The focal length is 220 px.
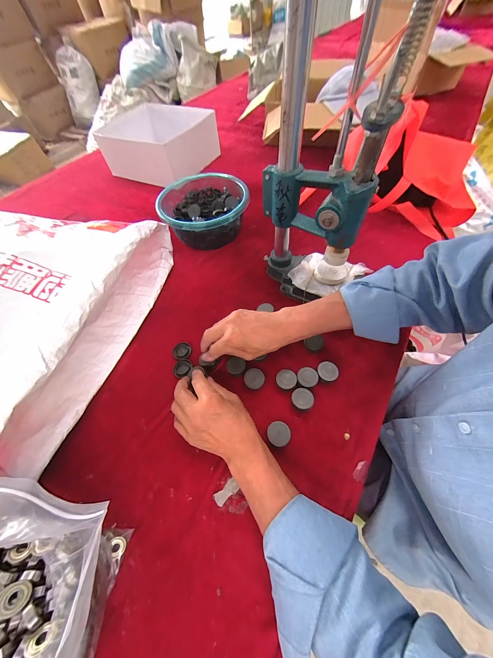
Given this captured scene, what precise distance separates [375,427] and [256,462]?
0.601ft

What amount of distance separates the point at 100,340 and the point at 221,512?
34.3 centimetres

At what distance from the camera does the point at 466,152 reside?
1.735 ft

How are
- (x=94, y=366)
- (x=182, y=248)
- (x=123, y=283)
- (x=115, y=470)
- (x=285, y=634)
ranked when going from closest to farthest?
1. (x=285, y=634)
2. (x=115, y=470)
3. (x=94, y=366)
4. (x=123, y=283)
5. (x=182, y=248)

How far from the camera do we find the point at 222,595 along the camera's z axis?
0.248 m

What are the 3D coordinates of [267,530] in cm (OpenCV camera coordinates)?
(2.3, 21.7, 24.1)

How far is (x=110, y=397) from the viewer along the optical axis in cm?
36.5

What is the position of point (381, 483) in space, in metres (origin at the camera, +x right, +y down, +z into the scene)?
(0.215, 0.246, 0.355)

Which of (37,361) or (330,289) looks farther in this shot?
(330,289)

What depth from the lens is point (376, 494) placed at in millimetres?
352

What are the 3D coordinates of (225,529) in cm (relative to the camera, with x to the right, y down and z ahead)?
(-2.7, 24.9, 27.7)

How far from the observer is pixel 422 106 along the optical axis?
46.3 centimetres

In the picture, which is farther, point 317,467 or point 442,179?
point 442,179

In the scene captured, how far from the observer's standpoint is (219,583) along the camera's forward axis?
0.253 meters

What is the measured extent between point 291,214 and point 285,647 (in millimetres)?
510

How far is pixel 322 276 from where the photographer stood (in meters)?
0.419

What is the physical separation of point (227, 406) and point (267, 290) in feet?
0.878

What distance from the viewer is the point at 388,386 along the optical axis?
35.2cm

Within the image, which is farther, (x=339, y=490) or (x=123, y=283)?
(x=123, y=283)

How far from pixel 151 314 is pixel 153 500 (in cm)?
30.8

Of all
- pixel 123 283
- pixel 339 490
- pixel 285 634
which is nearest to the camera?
pixel 285 634

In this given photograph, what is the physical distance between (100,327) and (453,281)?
0.551m

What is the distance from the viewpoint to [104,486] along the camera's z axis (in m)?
0.307
